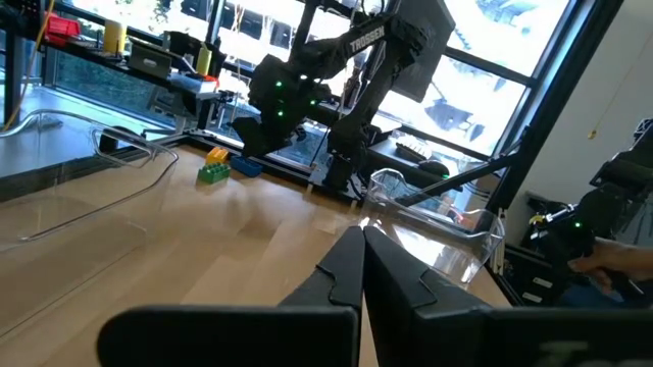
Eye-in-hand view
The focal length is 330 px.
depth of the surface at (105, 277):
32 centimetres
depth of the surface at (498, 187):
74 centimetres
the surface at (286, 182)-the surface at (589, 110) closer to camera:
the surface at (286, 182)
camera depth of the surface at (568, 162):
301 centimetres
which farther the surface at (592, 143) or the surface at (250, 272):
the surface at (592, 143)
